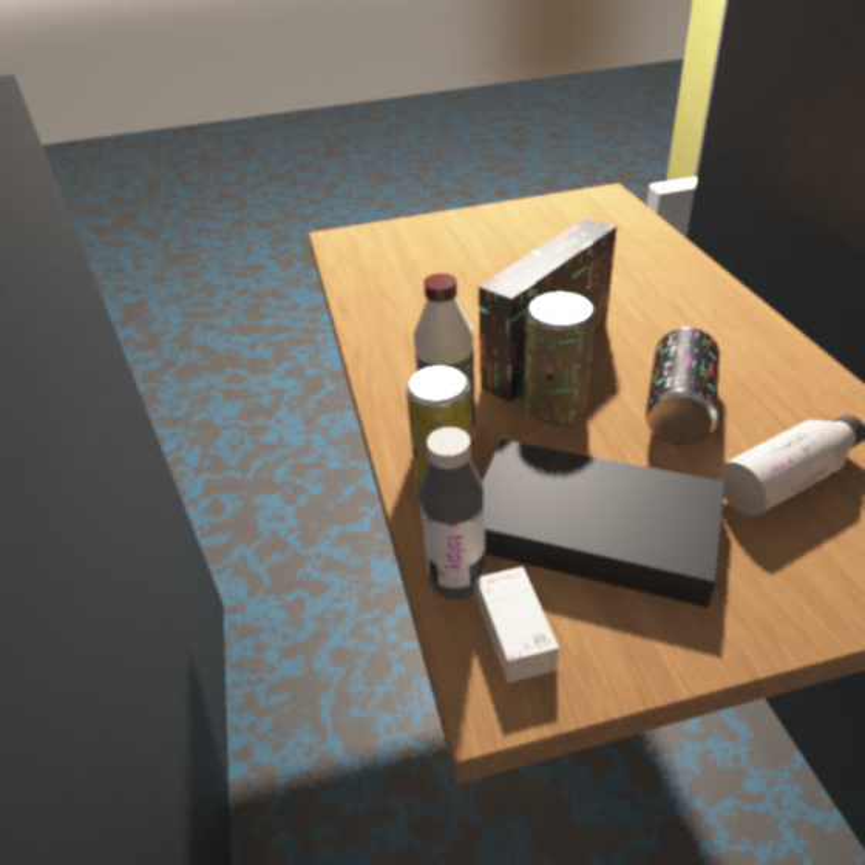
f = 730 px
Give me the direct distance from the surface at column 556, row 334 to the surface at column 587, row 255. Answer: 15.6 cm
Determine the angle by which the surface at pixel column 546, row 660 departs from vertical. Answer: 1°
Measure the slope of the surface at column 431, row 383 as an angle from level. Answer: 0°
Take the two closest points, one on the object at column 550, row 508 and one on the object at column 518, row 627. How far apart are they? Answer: 2.6 cm
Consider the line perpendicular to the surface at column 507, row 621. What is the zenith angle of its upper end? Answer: 0°
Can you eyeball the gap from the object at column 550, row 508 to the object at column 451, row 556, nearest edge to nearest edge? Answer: 0.5 cm
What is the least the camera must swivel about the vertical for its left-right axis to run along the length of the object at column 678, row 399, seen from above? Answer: 72°
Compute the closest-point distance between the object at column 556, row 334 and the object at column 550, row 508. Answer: 6.9 cm
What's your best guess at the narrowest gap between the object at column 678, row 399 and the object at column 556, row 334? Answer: 6.0 cm
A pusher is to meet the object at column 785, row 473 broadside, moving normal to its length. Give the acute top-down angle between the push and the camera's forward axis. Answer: 30°
